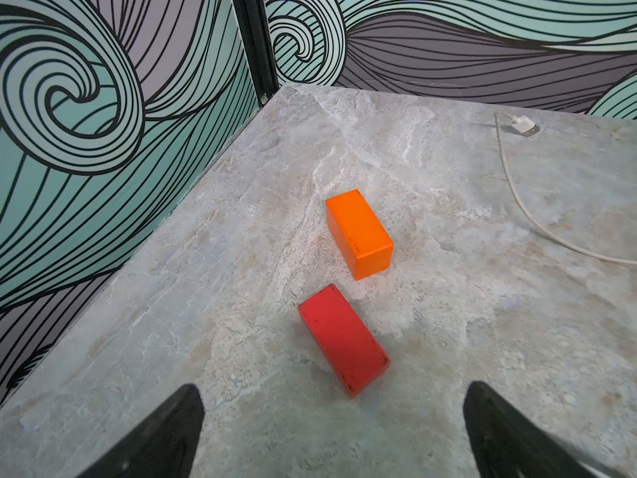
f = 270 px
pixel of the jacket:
Not visible.
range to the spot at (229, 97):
14.9in.
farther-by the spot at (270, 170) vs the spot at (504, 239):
3.2in.
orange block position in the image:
(359, 234)
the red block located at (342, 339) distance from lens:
6.5in.
